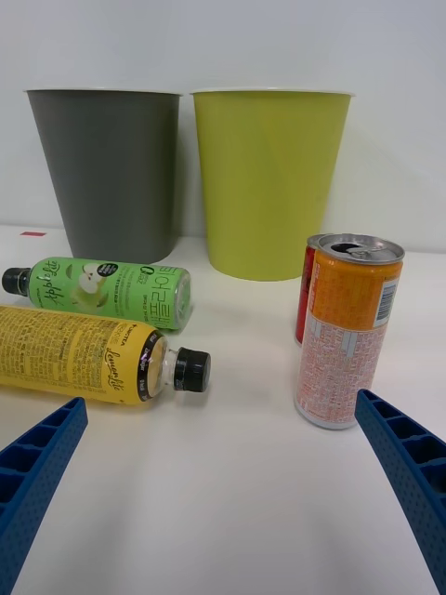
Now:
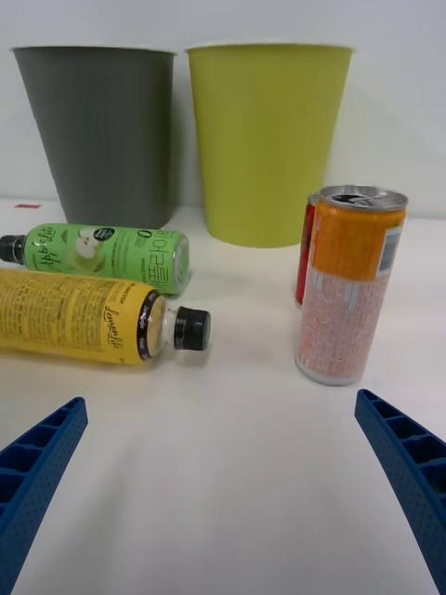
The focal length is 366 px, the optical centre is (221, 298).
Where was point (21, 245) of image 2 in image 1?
[26, 278]
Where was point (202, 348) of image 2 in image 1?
[201, 389]
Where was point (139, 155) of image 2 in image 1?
[144, 190]
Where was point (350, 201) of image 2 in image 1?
[348, 251]
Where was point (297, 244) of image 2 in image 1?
[298, 277]
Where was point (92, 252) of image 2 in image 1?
[95, 287]
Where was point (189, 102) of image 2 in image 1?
[193, 138]
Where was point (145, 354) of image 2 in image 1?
[145, 395]
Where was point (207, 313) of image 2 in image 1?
[207, 355]
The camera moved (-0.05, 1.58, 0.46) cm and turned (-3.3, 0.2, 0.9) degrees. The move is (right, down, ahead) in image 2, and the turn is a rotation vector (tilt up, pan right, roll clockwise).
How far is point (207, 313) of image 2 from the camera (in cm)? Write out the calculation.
Same point in image 1: (207, 355)
Lens distortion: small
Corrected for the turn = (207, 355) rotated by (3.3, -0.2, -0.9) degrees = (207, 334)
Disparity in y = 334 - 313 = 21 px
Pixels from centre = 334 - 298 = 36 px
Depth = (focal length × move down - pixels from centre × move ahead) / disparity = (366 × 1.58 - 36 × 0.46) / 21 = (578.28 - 16.56) / 21 = 561.72 / 21 = 26.7 cm
